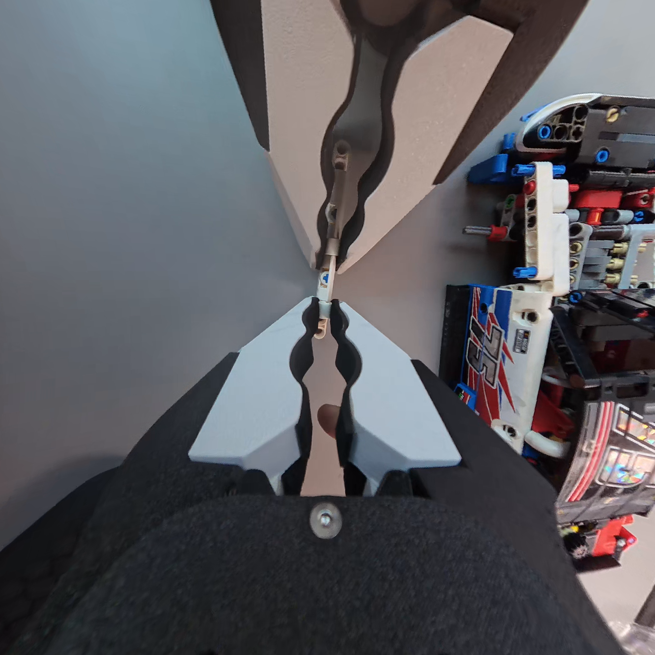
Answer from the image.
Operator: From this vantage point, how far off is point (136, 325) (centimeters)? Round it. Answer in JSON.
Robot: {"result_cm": 15}
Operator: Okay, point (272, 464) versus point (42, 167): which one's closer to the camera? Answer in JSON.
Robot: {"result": "point (272, 464)"}
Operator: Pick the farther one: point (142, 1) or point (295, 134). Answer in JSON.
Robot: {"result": "point (142, 1)"}
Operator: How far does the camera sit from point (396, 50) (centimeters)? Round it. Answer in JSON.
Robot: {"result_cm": 8}
